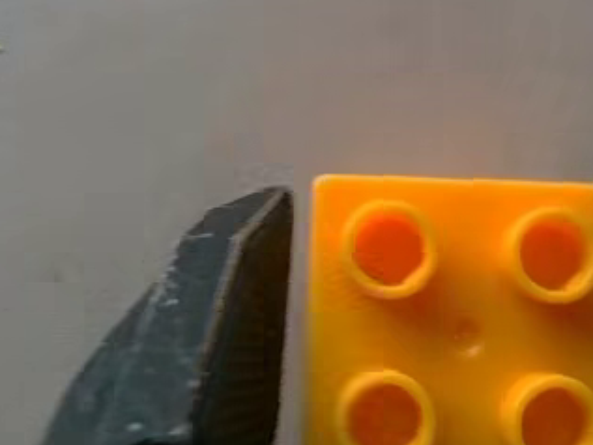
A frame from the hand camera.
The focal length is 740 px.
Say the depth of the point at (410,348). Report lengths in meters. A rough figure will do.
Answer: 0.09
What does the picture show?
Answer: A yellow-orange toy building block with round hollow studs sits on a plain grey surface, beside a dark, worn gripper finger.
Tell me by how much the point at (494,58) is farther from the camera than the point at (375,225). Report lengths in meters. A rough figure will do.
Answer: 0.03
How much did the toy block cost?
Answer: I can't tell its price from the photo.
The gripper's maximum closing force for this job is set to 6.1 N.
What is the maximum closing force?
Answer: 6.1 N
